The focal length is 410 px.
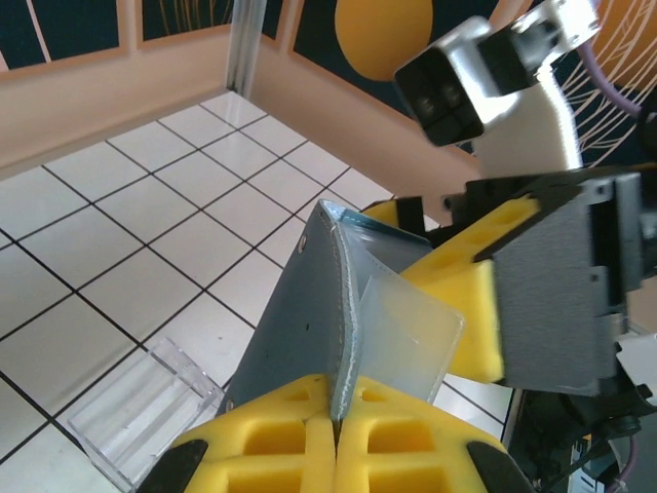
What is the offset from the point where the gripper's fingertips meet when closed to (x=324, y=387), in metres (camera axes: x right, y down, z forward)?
(-0.002, -0.006, -0.011)

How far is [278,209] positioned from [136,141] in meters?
0.252

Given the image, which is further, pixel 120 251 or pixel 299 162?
pixel 299 162

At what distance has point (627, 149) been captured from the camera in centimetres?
58.5

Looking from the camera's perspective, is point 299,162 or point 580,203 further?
point 299,162

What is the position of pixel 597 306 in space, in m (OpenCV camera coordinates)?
(0.078, 0.017, 0.116)

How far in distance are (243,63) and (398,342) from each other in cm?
85.0

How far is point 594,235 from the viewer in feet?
0.419

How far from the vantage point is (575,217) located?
11.0cm

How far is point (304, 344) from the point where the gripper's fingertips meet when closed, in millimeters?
22

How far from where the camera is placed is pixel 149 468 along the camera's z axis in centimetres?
36.5

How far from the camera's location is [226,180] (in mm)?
646

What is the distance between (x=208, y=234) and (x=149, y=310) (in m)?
0.140

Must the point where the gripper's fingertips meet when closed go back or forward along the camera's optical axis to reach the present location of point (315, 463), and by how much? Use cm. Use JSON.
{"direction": "back", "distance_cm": 3.6}

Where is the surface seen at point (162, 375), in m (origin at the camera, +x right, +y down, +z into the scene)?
(-0.171, 0.132, 0.422)

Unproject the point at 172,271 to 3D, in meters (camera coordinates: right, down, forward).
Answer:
(-0.192, 0.028, 0.507)

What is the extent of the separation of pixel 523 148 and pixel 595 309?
79 mm

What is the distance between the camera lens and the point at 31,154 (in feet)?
1.834

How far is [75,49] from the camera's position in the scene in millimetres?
547

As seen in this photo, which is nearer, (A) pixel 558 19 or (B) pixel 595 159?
(A) pixel 558 19

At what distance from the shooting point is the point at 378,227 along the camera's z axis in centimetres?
14.0

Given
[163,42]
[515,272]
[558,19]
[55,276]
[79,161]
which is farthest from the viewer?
[163,42]

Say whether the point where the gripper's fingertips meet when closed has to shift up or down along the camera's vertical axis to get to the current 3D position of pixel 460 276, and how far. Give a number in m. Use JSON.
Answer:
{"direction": "up", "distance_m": 0.027}

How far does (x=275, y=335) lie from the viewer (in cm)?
13.4

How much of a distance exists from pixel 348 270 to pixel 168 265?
1.531 ft

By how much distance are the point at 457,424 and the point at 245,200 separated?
0.590 meters

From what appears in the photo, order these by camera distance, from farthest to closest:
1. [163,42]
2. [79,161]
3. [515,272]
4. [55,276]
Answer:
[163,42] → [79,161] → [55,276] → [515,272]
